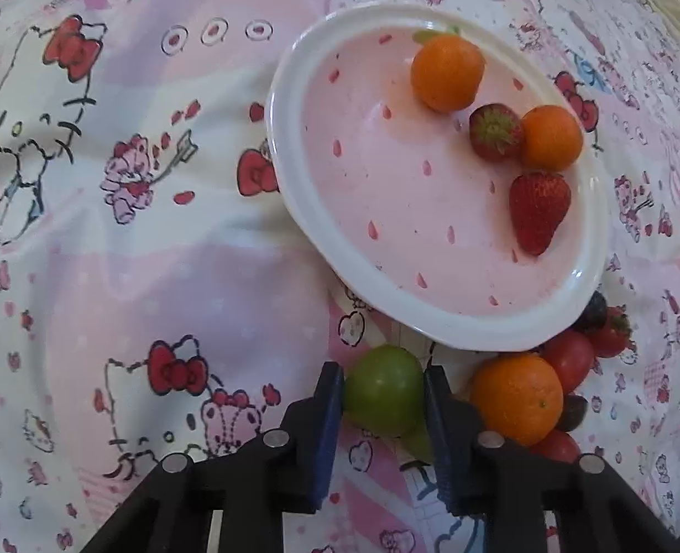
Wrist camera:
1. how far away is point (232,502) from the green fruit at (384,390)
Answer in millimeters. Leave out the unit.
65
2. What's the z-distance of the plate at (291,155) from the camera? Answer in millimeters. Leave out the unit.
121
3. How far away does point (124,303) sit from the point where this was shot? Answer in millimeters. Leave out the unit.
103
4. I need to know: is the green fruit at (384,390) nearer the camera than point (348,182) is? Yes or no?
yes
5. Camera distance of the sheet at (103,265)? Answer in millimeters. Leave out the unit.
104
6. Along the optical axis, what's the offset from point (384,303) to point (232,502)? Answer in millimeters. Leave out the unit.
-59
